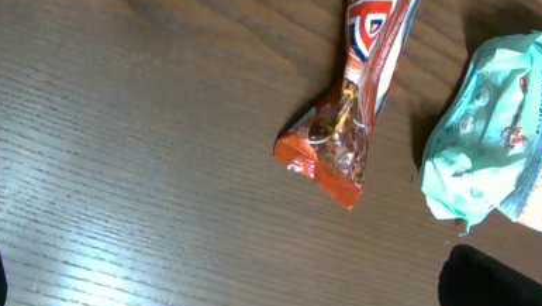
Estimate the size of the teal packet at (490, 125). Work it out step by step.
Real size ~ 11.0 cm
Edge pixels: (443, 219), (537, 33)
Size in pixels = sqrt((537 - 443)**2 + (219 - 33)**2) = 208 px
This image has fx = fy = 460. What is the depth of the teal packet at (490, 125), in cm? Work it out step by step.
Depth = focal length * real size / size in pixels = 460 * 11.0 / 208 = 24.3 cm
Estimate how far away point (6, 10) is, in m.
0.220
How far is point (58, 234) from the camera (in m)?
0.247
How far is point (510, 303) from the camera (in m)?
0.072
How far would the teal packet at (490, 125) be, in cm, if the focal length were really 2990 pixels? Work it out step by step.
Depth = focal length * real size / size in pixels = 2990 * 11.0 / 208 = 158.1 cm
